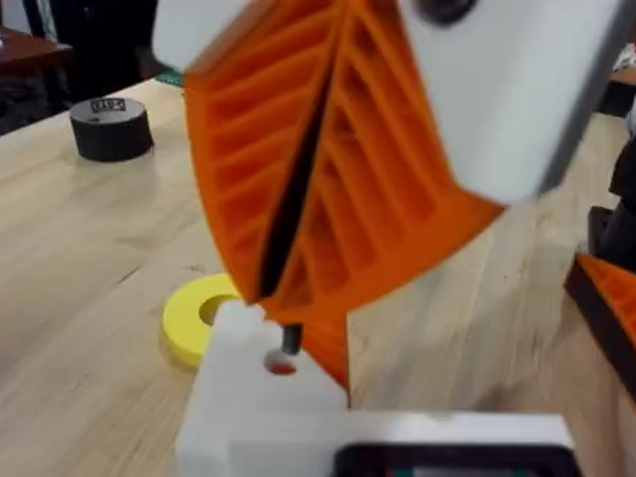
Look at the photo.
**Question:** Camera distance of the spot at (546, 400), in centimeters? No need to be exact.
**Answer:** Roughly 34 centimeters from the viewpoint.

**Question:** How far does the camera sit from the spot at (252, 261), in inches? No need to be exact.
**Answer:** Somewhere near 5 inches.

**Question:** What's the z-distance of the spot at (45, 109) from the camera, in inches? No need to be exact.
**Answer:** The camera is 111 inches from the spot at (45, 109).

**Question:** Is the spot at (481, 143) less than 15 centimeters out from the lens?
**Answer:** Yes

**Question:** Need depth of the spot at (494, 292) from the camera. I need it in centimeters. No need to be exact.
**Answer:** Close to 43 centimeters.

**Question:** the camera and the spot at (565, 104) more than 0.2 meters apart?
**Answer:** No

